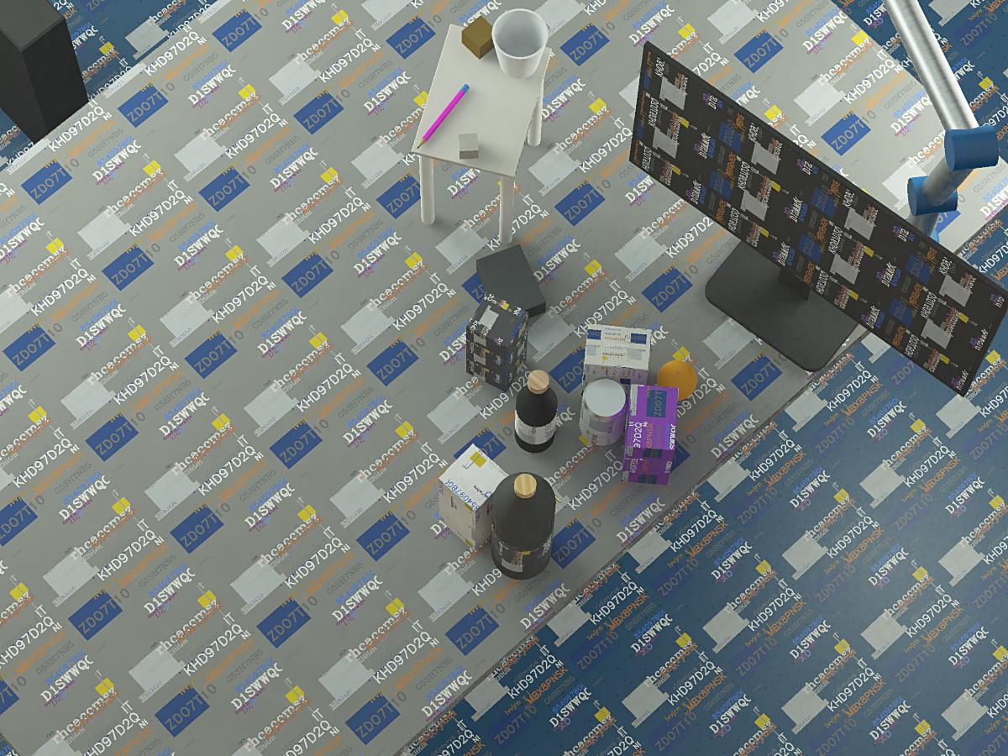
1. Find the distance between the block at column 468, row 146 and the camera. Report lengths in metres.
Approximately 3.93m
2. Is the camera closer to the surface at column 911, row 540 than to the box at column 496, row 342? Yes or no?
No
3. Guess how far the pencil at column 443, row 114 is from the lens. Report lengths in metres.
Approximately 3.97m
